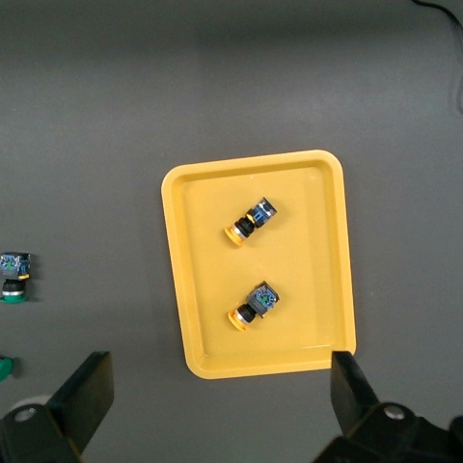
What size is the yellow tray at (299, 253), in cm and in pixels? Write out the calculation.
Real size ≈ 33.1 cm
Edges: (249, 158), (271, 373)
Apparent size = √((271 - 249)² + (373 - 158)²) = 216 px
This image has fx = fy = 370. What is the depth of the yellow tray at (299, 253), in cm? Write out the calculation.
Depth = focal length × real size / apparent size = 370 × 33.1 / 216 = 56.7 cm
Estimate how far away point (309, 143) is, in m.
0.56
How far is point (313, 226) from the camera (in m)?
0.58
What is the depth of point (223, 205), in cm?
57.7
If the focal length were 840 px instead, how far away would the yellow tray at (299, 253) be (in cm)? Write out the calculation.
Depth = focal length × real size / apparent size = 840 × 33.1 / 216 = 128.7 cm
